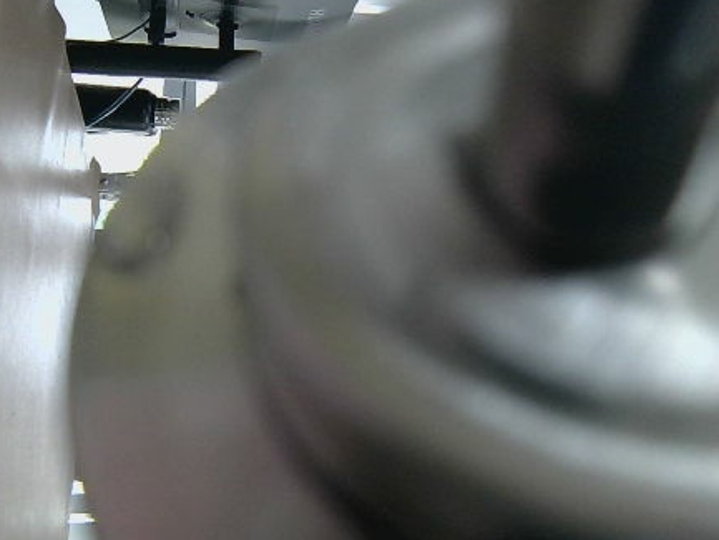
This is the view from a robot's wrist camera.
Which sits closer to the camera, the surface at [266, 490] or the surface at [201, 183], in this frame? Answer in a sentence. It looks like the surface at [266, 490] is nearer.
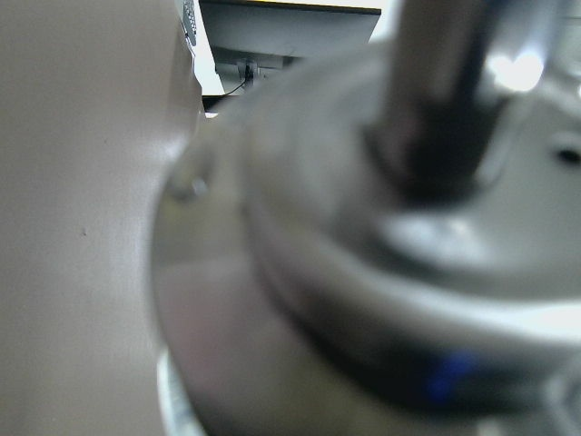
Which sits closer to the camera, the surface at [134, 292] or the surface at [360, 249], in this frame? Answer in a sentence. It looks like the surface at [360, 249] is nearer.
